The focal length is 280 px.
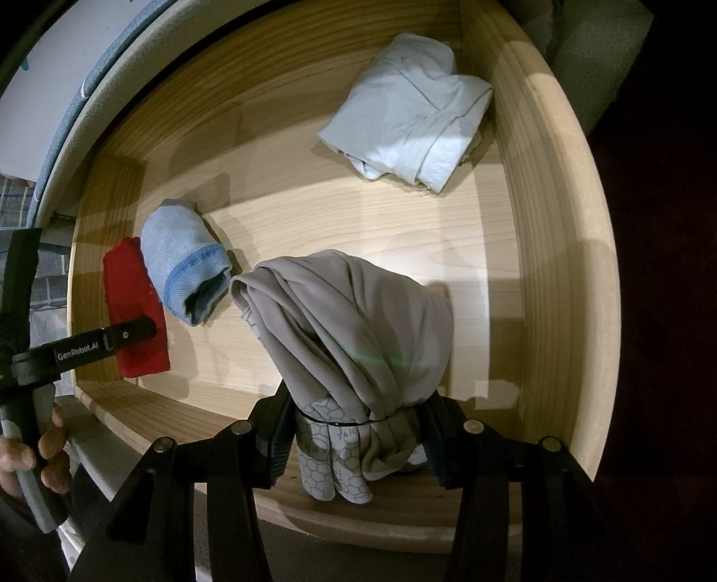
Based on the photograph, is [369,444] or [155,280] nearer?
[369,444]

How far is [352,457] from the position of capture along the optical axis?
0.08 metres

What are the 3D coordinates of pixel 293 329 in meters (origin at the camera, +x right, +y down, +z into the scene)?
(-0.019, 0.008, 0.081)

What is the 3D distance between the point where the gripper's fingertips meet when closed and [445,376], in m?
0.05

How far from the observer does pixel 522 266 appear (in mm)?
121

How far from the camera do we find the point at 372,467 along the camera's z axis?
84mm

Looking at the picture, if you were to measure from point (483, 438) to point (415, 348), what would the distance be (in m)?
0.04

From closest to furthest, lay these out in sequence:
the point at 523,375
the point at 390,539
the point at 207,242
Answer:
the point at 390,539, the point at 523,375, the point at 207,242

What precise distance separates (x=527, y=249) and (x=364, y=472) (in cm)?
11.7

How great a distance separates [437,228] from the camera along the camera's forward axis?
0.455 feet

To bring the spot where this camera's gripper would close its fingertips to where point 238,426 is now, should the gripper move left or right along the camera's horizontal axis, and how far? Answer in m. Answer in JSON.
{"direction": "left", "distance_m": 0.037}

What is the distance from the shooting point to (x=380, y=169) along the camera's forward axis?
0.437ft

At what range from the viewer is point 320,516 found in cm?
8.3

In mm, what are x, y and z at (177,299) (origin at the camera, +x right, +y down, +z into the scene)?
(-118, -2, 154)

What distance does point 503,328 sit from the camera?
129 mm

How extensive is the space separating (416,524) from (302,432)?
55 mm

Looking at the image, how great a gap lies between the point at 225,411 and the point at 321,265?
0.520 ft

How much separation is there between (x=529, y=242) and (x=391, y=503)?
0.417ft

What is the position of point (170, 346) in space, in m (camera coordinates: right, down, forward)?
(-0.161, 0.038, 0.198)

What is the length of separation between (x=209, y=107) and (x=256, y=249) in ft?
0.55

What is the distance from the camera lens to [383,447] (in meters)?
0.09

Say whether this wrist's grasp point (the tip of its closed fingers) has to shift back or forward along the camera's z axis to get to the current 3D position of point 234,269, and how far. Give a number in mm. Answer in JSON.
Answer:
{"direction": "forward", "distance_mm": 46}

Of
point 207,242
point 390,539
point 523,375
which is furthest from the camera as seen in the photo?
point 207,242

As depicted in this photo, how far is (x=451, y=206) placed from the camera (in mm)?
136

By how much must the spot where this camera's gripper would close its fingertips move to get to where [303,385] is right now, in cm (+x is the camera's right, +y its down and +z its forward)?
(-1.8, -1.1, -4.8)

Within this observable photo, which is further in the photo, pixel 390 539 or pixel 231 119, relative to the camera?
pixel 231 119

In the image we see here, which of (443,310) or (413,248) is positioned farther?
(413,248)
